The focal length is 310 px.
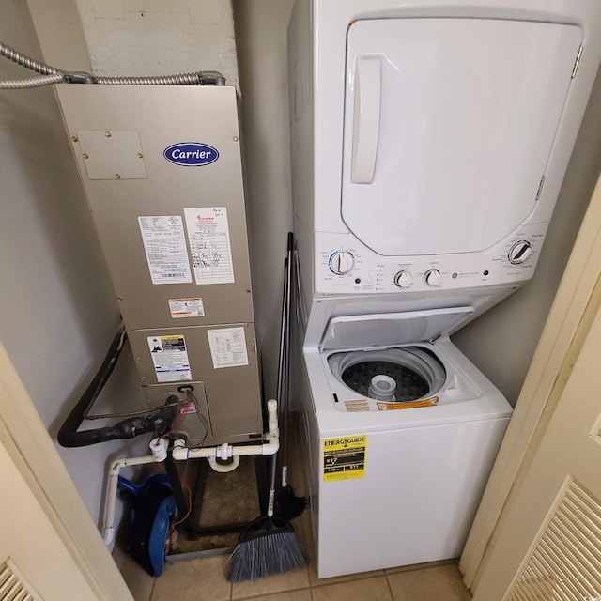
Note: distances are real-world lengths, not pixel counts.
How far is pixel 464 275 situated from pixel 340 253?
400 mm

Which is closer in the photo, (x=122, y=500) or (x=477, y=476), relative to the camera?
(x=477, y=476)

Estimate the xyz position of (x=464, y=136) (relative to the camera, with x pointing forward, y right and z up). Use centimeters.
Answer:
(79, 42, 42)

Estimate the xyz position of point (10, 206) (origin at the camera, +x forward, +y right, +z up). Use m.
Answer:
(0.93, -0.87, 0.28)

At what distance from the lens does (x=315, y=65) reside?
27.4 inches

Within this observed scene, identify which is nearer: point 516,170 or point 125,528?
point 516,170

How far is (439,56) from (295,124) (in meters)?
0.54

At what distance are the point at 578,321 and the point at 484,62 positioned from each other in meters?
0.66

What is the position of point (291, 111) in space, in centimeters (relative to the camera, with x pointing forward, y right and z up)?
(119, -3, 72)

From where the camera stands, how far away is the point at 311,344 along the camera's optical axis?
1271 mm

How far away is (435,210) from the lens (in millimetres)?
859

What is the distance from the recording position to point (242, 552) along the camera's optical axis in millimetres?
1299

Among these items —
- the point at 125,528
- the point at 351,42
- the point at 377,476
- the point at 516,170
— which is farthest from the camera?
the point at 125,528

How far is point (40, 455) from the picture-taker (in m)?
0.62

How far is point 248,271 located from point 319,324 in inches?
12.5

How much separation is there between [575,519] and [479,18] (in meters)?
1.23

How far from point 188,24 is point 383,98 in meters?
0.70

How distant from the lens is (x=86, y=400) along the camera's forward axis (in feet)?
3.46

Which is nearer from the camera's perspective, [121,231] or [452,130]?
[452,130]

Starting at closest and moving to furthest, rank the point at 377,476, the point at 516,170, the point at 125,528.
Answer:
the point at 516,170, the point at 377,476, the point at 125,528

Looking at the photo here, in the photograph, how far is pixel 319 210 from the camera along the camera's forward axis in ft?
2.70

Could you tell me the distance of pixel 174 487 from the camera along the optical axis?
4.24ft

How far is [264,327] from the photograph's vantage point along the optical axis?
71.8 inches
